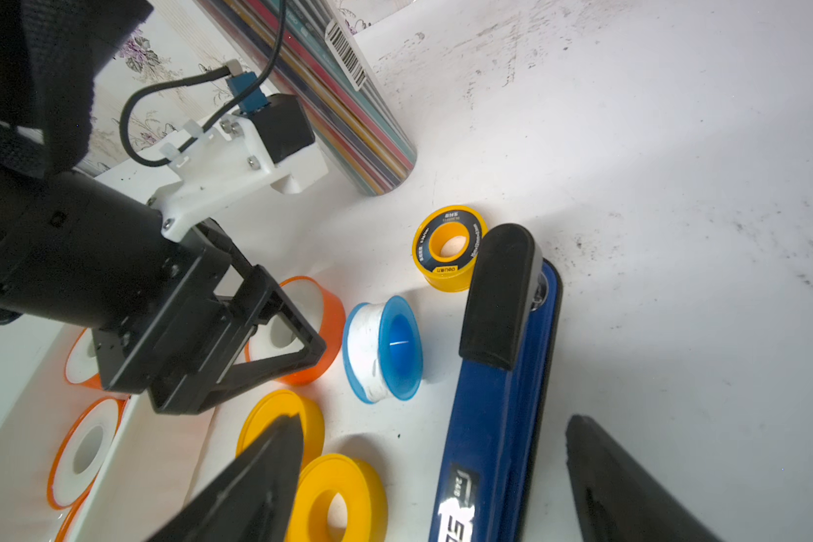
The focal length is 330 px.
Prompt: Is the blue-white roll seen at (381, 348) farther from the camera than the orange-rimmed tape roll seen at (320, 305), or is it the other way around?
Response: orange-rimmed tape roll

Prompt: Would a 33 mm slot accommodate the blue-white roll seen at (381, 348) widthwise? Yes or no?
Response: no

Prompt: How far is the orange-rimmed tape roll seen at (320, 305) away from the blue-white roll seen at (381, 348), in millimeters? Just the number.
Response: 83

